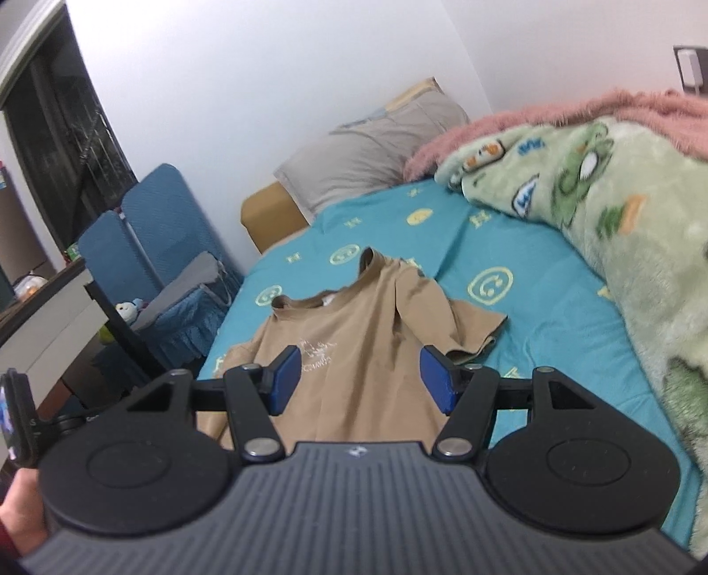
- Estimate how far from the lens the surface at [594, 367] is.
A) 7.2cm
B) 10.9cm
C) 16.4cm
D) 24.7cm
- D
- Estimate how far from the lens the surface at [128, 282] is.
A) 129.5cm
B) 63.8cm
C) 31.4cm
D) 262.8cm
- A
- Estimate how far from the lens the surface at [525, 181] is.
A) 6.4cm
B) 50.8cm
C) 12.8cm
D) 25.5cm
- B
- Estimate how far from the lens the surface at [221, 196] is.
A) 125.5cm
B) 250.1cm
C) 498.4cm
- A
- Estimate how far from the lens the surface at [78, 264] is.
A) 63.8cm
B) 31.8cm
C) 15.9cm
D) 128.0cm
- A
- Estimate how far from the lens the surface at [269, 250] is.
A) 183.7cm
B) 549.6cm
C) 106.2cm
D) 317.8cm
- C
